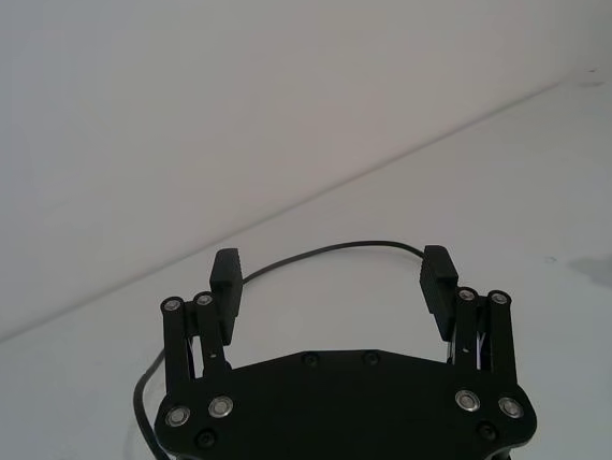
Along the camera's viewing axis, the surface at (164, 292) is 44.8 centimeters out.
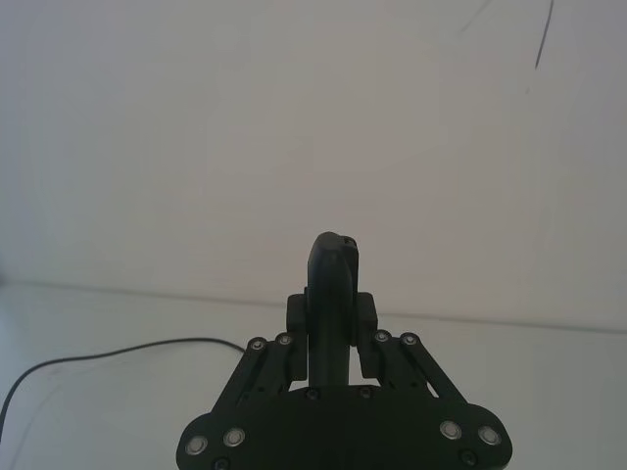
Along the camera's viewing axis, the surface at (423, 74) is 42.1 centimeters out.
